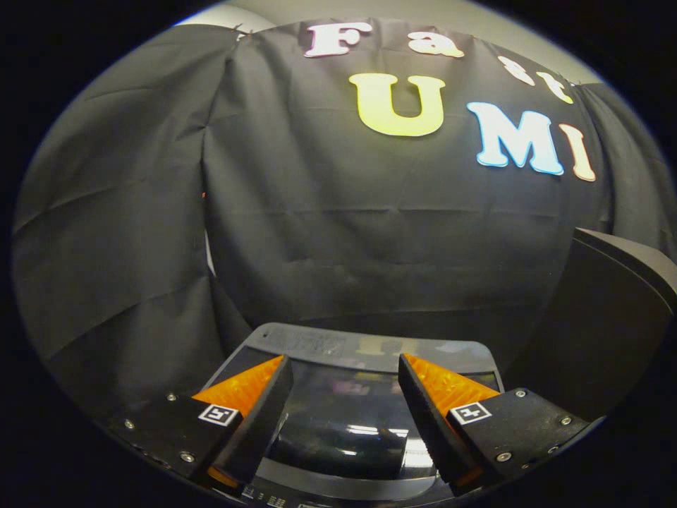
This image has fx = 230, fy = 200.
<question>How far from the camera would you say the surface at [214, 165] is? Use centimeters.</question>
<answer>About 57.5 cm.</answer>
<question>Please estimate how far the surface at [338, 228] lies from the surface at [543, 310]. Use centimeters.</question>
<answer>About 91.4 cm.</answer>
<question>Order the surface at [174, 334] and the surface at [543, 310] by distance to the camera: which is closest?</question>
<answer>The surface at [174, 334].</answer>
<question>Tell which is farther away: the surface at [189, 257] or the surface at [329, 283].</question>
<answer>The surface at [329, 283].</answer>
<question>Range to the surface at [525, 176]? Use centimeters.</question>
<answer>About 55.7 cm.</answer>
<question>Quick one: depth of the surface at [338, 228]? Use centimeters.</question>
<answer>About 69.2 cm.</answer>
